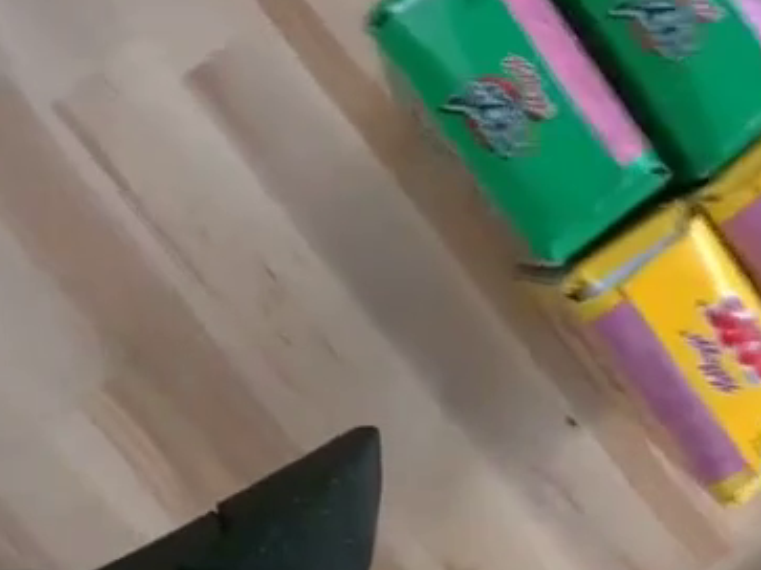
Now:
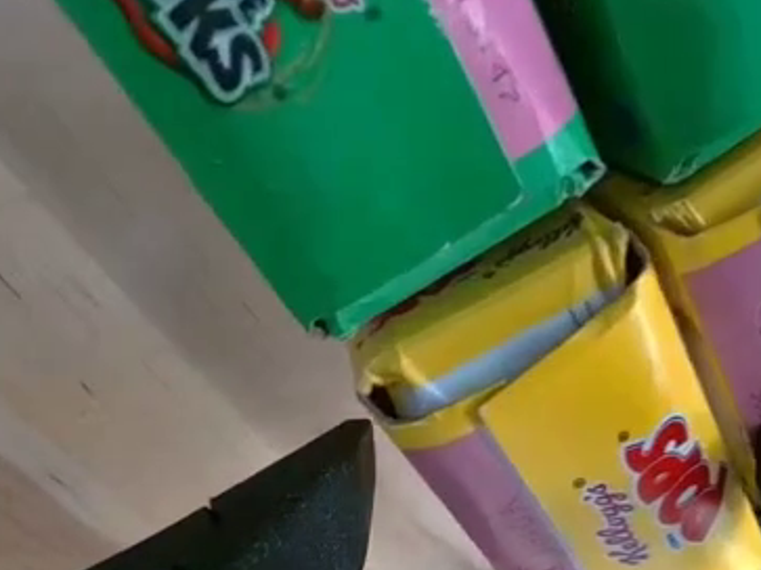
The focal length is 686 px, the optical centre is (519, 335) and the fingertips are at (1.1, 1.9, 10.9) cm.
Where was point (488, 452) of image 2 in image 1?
[631, 312]
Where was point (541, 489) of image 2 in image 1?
[663, 336]
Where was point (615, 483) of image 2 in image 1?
[703, 333]
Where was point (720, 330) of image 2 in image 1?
[756, 256]
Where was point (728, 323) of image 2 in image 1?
[758, 251]
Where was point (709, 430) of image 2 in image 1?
out of view
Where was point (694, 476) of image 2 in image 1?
[754, 334]
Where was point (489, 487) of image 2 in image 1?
[634, 337]
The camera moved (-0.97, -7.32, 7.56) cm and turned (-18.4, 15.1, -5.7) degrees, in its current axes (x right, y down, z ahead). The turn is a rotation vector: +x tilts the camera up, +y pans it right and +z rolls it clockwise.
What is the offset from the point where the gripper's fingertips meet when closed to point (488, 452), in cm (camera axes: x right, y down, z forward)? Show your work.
Same point in image 1: (631, 312)
Lens distortion: small
Corrected for the turn = (631, 312) rotated by (18.4, -15.1, 5.7) degrees = (462, 84)
Disparity in y = 84 - 452 = -368 px
Pixels from centre = 84 - 335 = -251 px
Depth = (focal length * move down - pixels from centre * move ahead) / disparity = (686 * (-7.32) - (-251) * 7.56) / (-368) = (-5021.52 - (-1897.56)) / (-368) = -3123.96 / (-368) = 8.5 cm
Right of the camera = (x - centre x) * depth / focal length = (488 - 519) * 8.5 / 686 = -0.4 cm
Down from the camera = (y - centre y) * depth / focal length = (452 - 335) * 8.5 / 686 = 1.4 cm
From the fingertips = (right, down, depth) - fingertips = (-0.4, 1.4, 8.5) - (1.1, 1.9, 10.9) = (-1.5, -0.5, -2.4) cm
Would closing now pinch that exact spot? maybe
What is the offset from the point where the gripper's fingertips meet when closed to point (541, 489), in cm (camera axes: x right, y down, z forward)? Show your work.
Same point in image 1: (663, 336)
Lens distortion: small
Corrected for the turn = (663, 336) rotated by (18.4, -15.1, 5.7) degrees = (492, 115)
Disparity in y = 115 - 489 = -374 px
Pixels from centre = 115 - 335 = -220 px
Depth = (focal length * move down - pixels from centre * move ahead) / disparity = (686 * (-7.32) - (-220) * 7.56) / (-374) = (-5021.52 - (-1663.2)) / (-374) = -3358.32 / (-374) = 9.0 cm
Right of the camera = (x - centre x) * depth / focal length = (541 - 519) * 9.0 / 686 = 0.3 cm
Down from the camera = (y - centre y) * depth / focal length = (489 - 335) * 9.0 / 686 = 2.0 cm
From the fingertips = (right, down, depth) - fingertips = (0.3, 2.0, 9.0) - (1.1, 1.9, 10.9) = (-0.8, 0.1, -1.9) cm
Would closing now pinch that exact spot? yes
